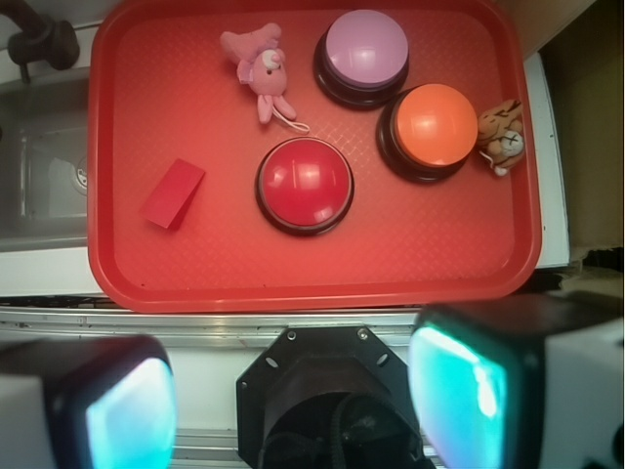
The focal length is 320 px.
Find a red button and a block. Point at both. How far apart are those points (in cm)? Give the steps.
Red button: at (305, 182), depth: about 27.0 cm
Block: at (174, 194), depth: about 28.2 cm
Offset across the image: about 11.5 cm
Depth offset = 28.2 - 27.0 = 1.2 cm
Total distance = sqrt(offset across the image^2 + depth offset^2) = sqrt(11.5^2 + 1.2^2) = 11.6 cm
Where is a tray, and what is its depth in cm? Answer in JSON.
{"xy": [292, 277], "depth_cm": 29.4}
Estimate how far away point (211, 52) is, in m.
0.303
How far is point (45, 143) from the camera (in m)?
0.297
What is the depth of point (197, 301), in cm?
28.0
